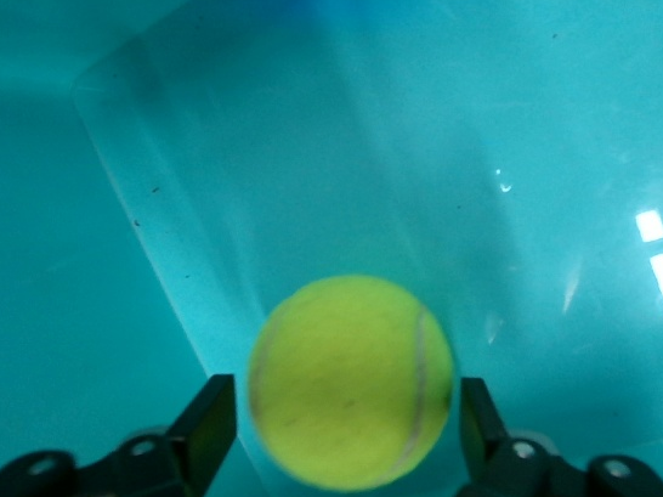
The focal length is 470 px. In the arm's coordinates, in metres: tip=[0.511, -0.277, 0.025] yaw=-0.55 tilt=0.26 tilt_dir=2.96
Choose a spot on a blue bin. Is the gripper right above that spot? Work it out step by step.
Blue bin: pixel (506, 124)
Spot straight below the gripper: (350, 395)
Offset right in the picture ≈ 0.050 m
Offset up in the picture ≈ 0.093 m
Picture right, in the arm's axes = (cos(yaw), sin(yaw)) = (cos(-0.55), sin(-0.55)) = (0.853, -0.523)
Picture up, in the arm's axes = (-sin(yaw), cos(yaw)) = (0.523, 0.853)
Move = offset right × picture right + offset up × picture up = 0.050 × (0.853, -0.523) + 0.093 × (0.523, 0.853) = (0.091, 0.053) m
New position = tip + move = (0.511, -0.277) + (0.091, 0.053) = (0.602, -0.224) m
Distance to move = √(0.091² + 0.053²) = 0.105 m
Lined up (within 0.02 m)? 0.105 ≥ 0.02, so no
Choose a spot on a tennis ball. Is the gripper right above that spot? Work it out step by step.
Tennis ball: pixel (350, 361)
Spot straight below the gripper: (350, 395)
Offset right in the picture ≈ 0.006 m
Offset up in the picture ≈ 0.023 m
Picture right, in the arm's axes = (cos(yaw), sin(yaw)) = (cos(-0.55), sin(-0.55)) = (0.853, -0.523)
Picture up, in the arm's axes = (-sin(yaw), cos(yaw)) = (0.523, 0.853)
Move = offset right × picture right + offset up × picture up = 0.006 × (0.853, -0.523) + 0.023 × (0.523, 0.853) = (0.017, 0.016) m
New position = tip + move = (0.511, -0.277) + (0.017, 0.016) = (0.528, -0.261) m
Distance to move = √(0.017² + 0.016²) = 0.023 m
Lined up (within 0.02 m)? 0.023 ≥ 0.02, so no
